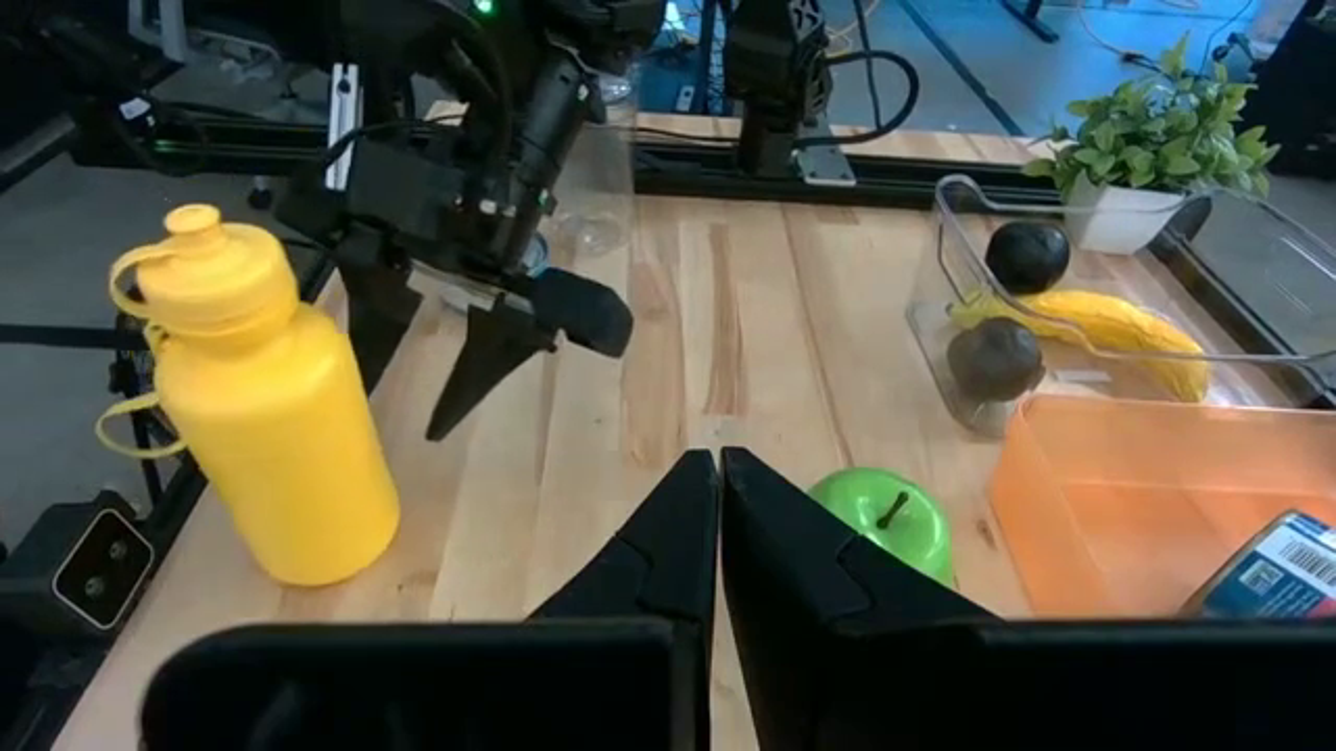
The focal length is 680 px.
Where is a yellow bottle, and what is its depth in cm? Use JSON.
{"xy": [257, 382], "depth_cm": 26.0}
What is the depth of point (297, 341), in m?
0.269
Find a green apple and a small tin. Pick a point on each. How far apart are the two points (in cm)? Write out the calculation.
Green apple: pixel (869, 497), depth ≈ 32.2 cm
Small tin: pixel (1274, 583), depth ≈ 29.7 cm
Gap in the image plane ≈ 17.5 cm
Depth gap = 32.2 - 29.7 = 2.5 cm
Distance = √(gap in the image plane² + depth gap²) = √(17.5² + 2.5²) = 17.7 cm
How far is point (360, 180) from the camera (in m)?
0.287
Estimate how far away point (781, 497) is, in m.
0.086
